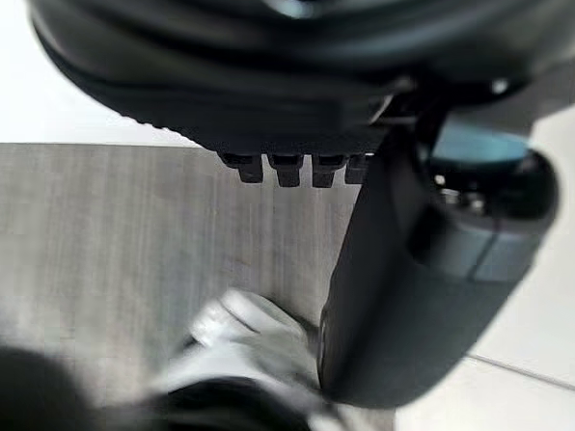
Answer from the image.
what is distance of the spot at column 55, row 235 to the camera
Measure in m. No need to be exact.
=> 0.62
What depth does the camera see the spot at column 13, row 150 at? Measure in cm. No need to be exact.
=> 66
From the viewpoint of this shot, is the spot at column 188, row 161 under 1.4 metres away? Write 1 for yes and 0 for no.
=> 1
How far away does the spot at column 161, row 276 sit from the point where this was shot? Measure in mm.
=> 615
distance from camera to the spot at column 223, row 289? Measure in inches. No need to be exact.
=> 24
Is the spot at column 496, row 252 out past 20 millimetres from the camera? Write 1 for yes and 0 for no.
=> 1
